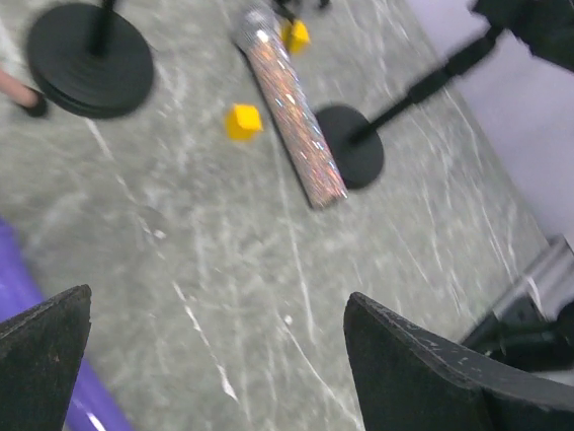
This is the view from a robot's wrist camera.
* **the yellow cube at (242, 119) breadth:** 0.035 m
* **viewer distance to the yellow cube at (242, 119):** 0.425 m
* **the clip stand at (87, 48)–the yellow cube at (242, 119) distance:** 0.151 m
